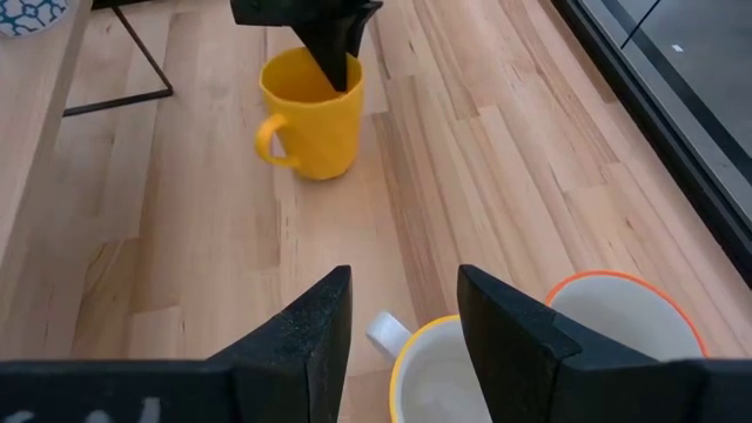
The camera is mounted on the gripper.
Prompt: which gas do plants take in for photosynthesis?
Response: carbon dioxide

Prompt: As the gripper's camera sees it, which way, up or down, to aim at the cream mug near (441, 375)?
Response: down

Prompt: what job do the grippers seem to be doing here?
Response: picking up or moving mugs

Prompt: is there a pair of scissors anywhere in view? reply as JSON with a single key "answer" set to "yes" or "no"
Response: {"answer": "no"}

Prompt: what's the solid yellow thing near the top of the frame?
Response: It's a yellow mug with a handle.

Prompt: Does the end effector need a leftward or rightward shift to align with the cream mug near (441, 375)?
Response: right

